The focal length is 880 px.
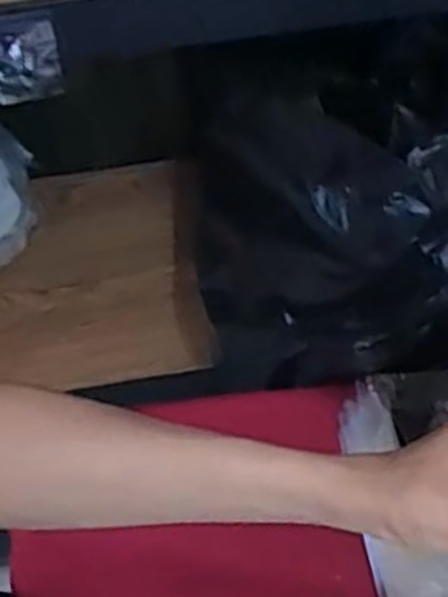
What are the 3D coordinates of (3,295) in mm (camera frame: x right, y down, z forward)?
(-252, -3, 1024)

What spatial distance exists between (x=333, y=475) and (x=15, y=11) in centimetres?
33.2

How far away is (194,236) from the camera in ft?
3.393

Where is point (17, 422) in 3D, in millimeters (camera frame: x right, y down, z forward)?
(-106, 65, 462)

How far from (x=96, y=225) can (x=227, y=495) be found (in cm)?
65.5

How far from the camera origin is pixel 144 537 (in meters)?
0.663

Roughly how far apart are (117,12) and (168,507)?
0.301m

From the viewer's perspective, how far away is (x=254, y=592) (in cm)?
63.4

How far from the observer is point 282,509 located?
46.9 centimetres

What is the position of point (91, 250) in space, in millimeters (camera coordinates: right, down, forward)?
(-157, -56, 1060)

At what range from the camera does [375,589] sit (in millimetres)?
625

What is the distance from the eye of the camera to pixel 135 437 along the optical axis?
1.531 ft

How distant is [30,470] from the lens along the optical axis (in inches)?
18.23

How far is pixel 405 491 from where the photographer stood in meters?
0.439

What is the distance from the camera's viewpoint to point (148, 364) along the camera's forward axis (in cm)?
97.5
